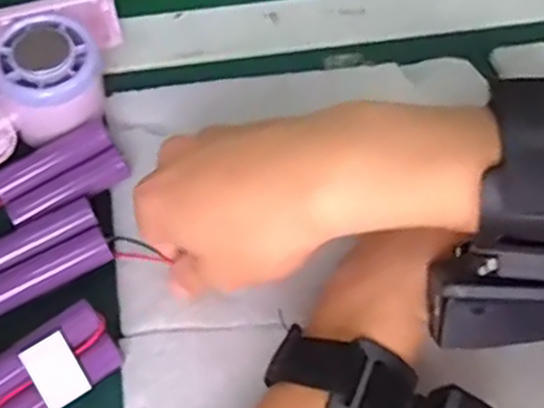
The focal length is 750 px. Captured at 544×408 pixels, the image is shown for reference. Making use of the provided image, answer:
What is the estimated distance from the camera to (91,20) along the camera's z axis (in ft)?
1.365

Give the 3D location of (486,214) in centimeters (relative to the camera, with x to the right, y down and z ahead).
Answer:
(6.8, 0.3, 25.0)

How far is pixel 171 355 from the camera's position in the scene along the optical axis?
34.8 centimetres

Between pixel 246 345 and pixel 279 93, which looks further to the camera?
pixel 279 93

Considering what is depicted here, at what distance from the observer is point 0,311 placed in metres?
0.354

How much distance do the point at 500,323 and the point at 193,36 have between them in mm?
251

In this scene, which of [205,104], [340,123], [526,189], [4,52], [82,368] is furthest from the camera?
[205,104]

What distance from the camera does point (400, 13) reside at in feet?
1.534

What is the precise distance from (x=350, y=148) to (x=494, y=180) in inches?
1.89

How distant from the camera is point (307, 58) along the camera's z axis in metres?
0.449

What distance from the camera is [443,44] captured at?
0.456 meters

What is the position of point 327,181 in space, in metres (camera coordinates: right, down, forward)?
(0.019, -0.008, 0.266)

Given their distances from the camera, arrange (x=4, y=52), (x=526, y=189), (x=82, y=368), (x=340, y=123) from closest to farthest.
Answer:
(x=526, y=189) → (x=340, y=123) → (x=82, y=368) → (x=4, y=52)

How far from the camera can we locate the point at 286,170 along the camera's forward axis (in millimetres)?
270

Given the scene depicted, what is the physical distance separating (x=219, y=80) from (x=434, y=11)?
14.7 cm

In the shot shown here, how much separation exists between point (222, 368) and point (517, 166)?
16.6cm

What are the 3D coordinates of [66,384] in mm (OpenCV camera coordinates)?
(-92, 81, 331)

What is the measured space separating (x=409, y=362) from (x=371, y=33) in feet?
0.761

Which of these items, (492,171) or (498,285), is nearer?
(492,171)

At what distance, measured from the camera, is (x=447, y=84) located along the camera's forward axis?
17.03 inches

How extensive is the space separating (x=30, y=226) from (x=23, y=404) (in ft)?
0.300

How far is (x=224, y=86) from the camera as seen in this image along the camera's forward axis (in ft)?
1.373

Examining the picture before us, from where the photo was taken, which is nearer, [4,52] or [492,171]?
[492,171]
